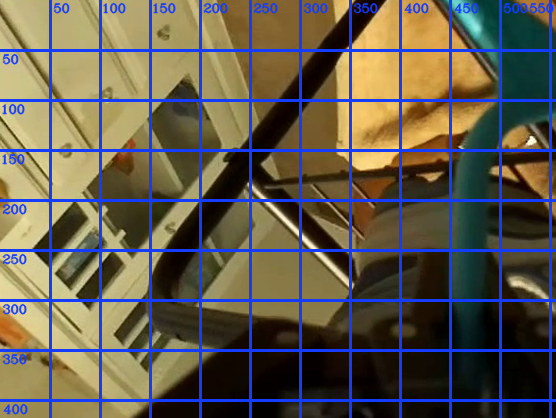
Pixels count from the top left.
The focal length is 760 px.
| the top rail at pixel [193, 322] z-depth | 0.29m |
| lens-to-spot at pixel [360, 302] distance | 0.25m |
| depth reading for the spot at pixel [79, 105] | 1.99m |
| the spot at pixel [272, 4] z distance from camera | 2.07m |
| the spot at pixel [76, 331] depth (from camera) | 2.34m |
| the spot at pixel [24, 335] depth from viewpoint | 2.24m |
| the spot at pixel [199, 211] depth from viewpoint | 0.36m |
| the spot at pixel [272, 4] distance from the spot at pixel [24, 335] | 1.18m |
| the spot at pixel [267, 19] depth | 2.15m |
